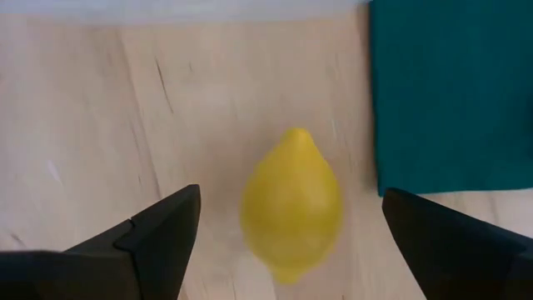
How far would the fingers have to move in a straight line to touch the dark green cloth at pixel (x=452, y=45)?
1. 4.2 inches
2. 2.3 inches
Answer: 1. 4.2 inches
How far would the fingers have to move in a straight line to touch the yellow toy lemon?
Answer: 0.3 inches
